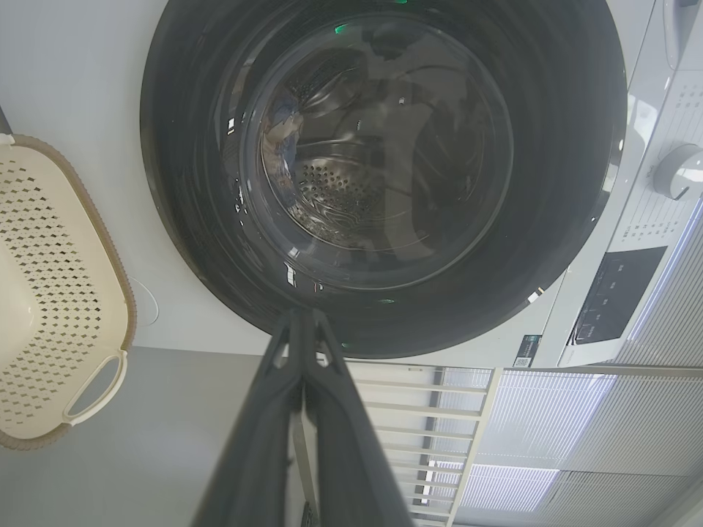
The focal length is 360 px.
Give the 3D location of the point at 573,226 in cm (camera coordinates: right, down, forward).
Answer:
(20.2, -3.4, 34.3)

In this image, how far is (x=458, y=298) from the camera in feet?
1.365

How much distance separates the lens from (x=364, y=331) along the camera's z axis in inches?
17.32

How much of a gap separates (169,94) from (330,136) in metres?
0.164

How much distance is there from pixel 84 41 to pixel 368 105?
287mm

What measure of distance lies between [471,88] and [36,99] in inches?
17.85

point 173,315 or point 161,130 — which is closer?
point 161,130

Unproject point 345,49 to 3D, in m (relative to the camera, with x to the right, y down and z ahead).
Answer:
(-0.005, -0.203, 0.332)

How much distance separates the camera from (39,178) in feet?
1.077

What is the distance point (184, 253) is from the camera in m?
0.396

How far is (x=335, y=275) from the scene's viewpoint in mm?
442

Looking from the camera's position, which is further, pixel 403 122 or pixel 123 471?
pixel 123 471

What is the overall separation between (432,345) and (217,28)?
1.305ft

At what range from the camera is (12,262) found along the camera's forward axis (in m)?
0.385

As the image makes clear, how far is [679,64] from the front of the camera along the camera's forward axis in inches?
11.79

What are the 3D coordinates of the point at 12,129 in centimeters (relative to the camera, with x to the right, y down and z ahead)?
(-39.6, -15.7, 36.4)

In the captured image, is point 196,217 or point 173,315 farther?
point 173,315

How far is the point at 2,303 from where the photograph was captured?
0.379 meters

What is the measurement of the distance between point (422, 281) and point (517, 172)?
0.494 feet

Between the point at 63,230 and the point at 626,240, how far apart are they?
0.617 meters

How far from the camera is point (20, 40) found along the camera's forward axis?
308mm
